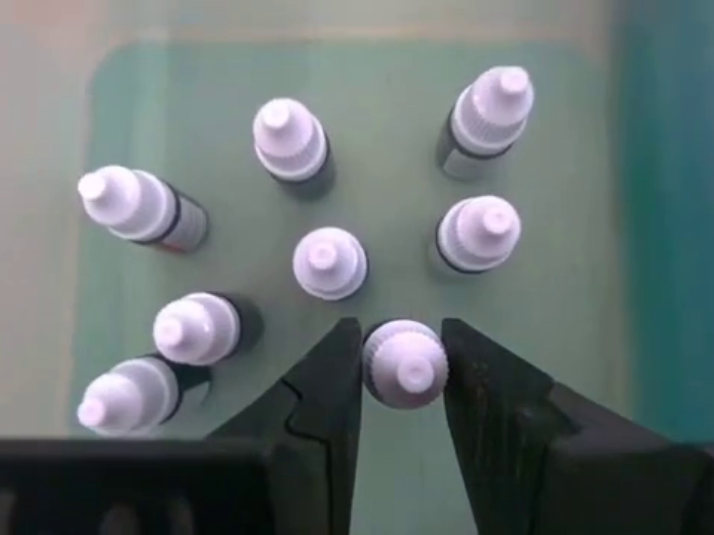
pixel [414, 33] camera range: 15.2 cm
distance from pixel [232, 297] to pixel [20, 286]: 6.9 cm
depth reading for pixel [20, 286]: 14.8 cm
camera range to pixel [548, 158]: 14.6 cm
